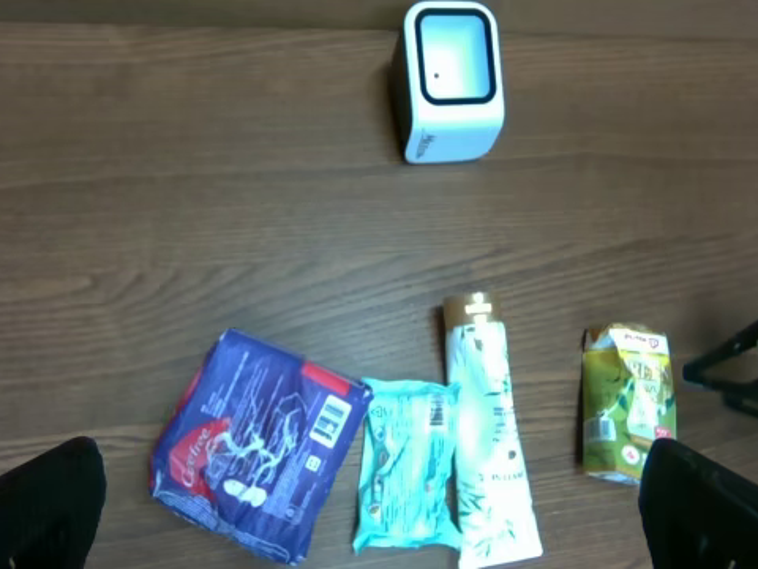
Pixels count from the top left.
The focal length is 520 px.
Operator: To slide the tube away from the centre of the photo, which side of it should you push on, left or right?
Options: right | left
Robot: left
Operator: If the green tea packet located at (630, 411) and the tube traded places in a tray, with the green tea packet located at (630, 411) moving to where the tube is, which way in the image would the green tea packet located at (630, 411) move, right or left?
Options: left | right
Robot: left
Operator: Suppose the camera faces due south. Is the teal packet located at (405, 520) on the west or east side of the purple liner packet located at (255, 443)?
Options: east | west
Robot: west
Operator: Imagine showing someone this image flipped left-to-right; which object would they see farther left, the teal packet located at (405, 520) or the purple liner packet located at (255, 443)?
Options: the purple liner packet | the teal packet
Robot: the teal packet
